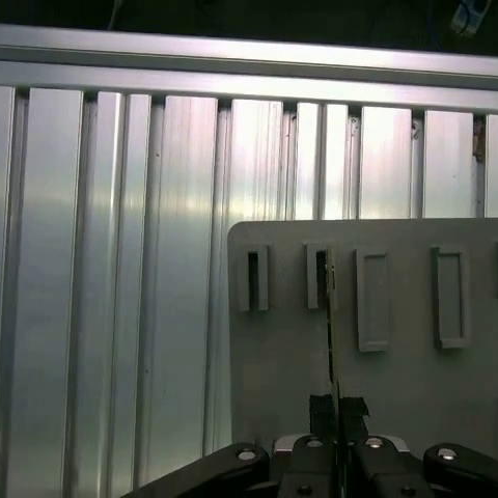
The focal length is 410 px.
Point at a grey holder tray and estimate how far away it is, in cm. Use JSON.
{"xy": [445, 358], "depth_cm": 24.0}
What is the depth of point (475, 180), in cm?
26.0
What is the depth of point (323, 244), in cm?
22.4
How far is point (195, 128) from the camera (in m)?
0.248
